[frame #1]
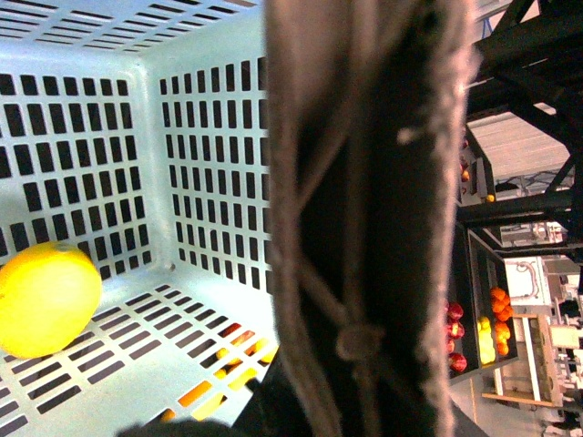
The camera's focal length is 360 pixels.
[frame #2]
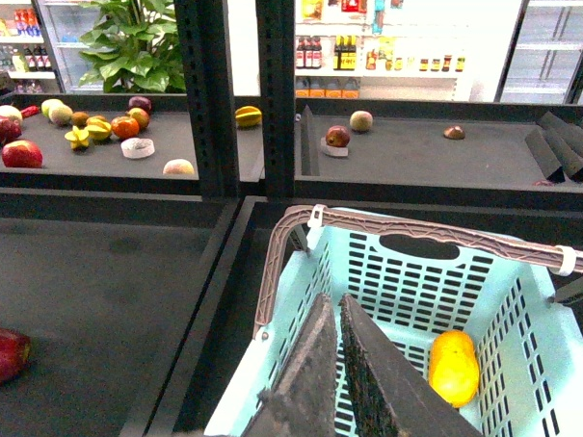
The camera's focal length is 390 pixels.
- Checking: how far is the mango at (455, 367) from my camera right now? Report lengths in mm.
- 484mm
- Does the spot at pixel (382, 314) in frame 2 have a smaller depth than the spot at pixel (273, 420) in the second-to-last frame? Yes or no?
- No
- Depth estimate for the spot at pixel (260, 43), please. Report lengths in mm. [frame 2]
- 699mm
